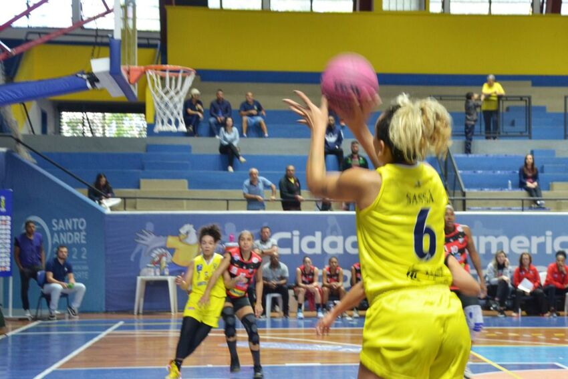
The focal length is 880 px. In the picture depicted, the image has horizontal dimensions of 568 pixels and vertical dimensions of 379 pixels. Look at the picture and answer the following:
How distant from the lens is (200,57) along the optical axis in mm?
25516

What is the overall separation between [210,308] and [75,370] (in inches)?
84.0

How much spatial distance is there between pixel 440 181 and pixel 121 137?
18.0m

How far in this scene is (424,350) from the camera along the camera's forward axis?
357cm

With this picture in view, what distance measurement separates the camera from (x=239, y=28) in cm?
2573

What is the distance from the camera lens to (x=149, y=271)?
58.5 ft

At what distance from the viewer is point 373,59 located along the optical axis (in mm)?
26078

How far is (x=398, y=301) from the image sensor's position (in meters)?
3.64

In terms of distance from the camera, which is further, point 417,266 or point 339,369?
point 339,369

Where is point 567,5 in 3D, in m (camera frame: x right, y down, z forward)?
(9.20, -5.98, 28.38)

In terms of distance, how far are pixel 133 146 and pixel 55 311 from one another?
5.73 meters

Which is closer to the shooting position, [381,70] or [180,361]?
[180,361]

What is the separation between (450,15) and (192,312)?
19.4 m

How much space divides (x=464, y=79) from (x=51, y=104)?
492 inches

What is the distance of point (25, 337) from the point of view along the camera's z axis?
13758 millimetres

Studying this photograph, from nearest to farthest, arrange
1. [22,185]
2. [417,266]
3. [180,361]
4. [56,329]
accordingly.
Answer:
[417,266]
[180,361]
[56,329]
[22,185]

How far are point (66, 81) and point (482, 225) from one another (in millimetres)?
9733

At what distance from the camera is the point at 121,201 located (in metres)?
19.4

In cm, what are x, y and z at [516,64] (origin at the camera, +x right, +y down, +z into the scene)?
(706, -379, 2653)

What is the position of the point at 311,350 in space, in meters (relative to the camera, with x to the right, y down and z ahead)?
(0.38, 2.23, 12.13)

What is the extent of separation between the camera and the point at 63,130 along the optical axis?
90.6 feet

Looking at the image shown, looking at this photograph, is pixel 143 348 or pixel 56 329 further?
pixel 56 329

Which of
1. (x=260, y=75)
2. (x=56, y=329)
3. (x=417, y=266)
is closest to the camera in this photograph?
(x=417, y=266)
